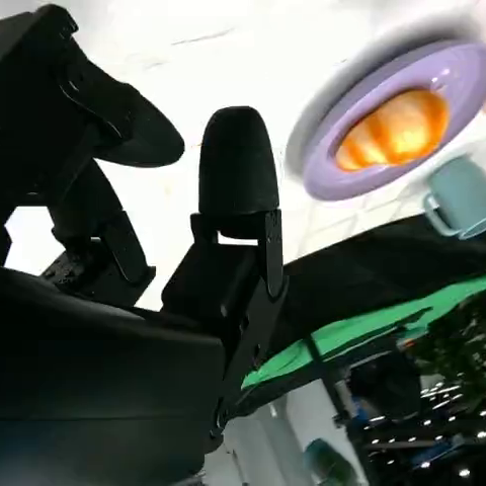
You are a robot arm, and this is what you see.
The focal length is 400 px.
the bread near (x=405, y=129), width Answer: About 2.2 inches.
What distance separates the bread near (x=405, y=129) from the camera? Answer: About 13.2 inches.
